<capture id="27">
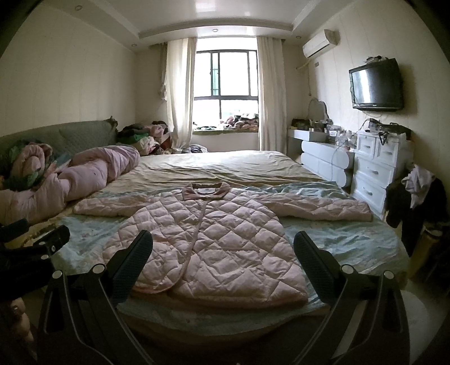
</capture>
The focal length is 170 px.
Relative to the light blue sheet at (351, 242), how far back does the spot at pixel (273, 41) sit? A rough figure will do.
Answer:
6 feet
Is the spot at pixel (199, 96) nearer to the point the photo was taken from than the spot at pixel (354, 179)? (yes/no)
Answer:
No
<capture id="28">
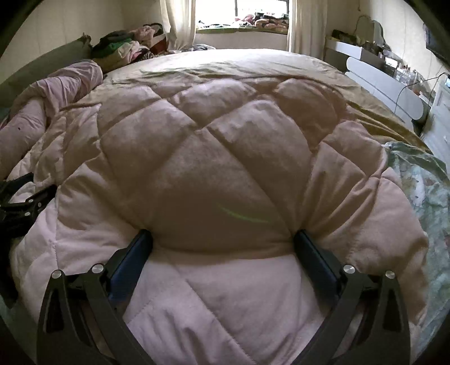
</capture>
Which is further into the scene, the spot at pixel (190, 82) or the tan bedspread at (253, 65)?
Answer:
The tan bedspread at (253, 65)
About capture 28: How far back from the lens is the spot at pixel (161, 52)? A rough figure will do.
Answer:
5 feet
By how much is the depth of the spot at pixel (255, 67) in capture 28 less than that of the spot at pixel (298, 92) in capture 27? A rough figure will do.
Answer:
7 feet
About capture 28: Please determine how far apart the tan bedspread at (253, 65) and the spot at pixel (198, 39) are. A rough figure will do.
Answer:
6 feet
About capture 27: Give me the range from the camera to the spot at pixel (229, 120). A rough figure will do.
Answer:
10 feet
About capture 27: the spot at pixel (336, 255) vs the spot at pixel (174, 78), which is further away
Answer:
The spot at pixel (174, 78)
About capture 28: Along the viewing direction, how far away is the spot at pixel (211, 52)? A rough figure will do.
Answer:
3 feet
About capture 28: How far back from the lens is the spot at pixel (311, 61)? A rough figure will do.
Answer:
2 feet
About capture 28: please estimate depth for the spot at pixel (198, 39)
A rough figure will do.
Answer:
5 feet
